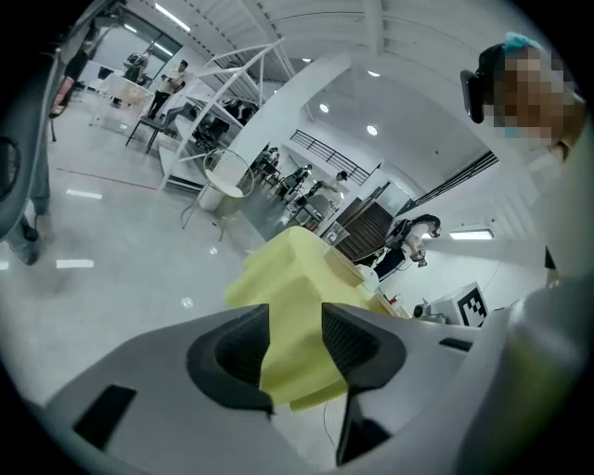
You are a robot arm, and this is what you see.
need distance the spot at pixel (369, 117) to the spot at pixel (213, 176)
A. 22.0 feet B. 14.5 feet
Answer:
A
Is it the spot at pixel (254, 157) or the spot at pixel (223, 183) that's farther from the camera?
A. the spot at pixel (254, 157) B. the spot at pixel (223, 183)
Answer:
A
Need depth of the spot at pixel (368, 227) from the camera.
A. 13.3 feet B. 6.1 feet
Answer:
A
I'm trying to figure out how much farther back the spot at pixel (369, 117) is than the spot at pixel (213, 176). Any idea?
A. 15.8 feet B. 23.3 feet C. 34.4 feet D. 10.7 feet
Answer:
D
